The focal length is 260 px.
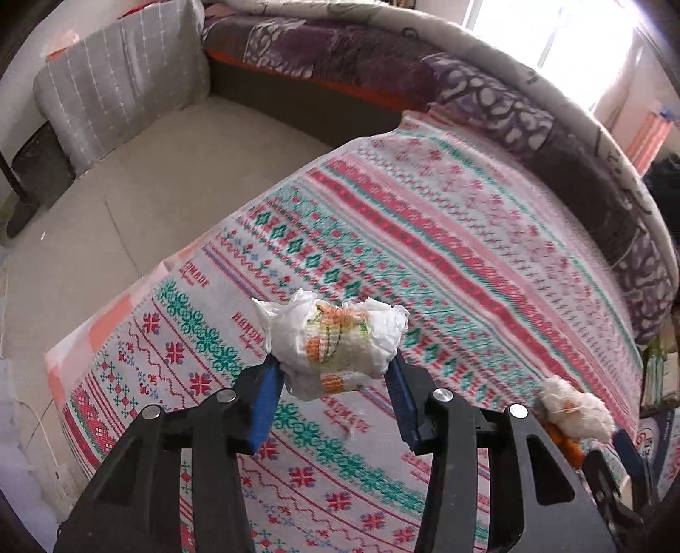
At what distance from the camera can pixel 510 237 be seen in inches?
9.09

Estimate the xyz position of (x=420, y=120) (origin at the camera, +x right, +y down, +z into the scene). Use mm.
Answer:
(150, -284, 379)

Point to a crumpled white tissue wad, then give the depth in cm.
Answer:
(335, 335), 10.3 cm

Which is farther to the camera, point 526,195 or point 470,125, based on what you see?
point 470,125

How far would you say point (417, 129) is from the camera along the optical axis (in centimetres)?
29.0

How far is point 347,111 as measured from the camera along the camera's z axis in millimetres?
534

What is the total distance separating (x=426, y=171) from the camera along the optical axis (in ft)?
0.842

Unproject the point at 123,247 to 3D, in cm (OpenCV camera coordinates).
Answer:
(-52.9, -8.5, 49.2)

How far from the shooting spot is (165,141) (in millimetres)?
685

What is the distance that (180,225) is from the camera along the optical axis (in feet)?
1.786

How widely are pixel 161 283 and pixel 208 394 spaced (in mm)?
93

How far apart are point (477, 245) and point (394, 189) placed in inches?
3.86

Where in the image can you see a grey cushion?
(123,98)

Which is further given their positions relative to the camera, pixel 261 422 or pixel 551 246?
pixel 551 246

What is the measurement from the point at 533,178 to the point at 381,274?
35.3 cm

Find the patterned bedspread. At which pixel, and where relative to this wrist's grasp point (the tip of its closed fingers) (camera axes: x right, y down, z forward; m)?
[425, 238], offset (0.079, -0.073, 0.088)

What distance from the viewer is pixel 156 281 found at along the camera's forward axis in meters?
0.175

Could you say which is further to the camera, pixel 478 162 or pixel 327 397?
pixel 478 162

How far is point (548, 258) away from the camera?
0.740ft

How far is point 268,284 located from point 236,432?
12.7 centimetres
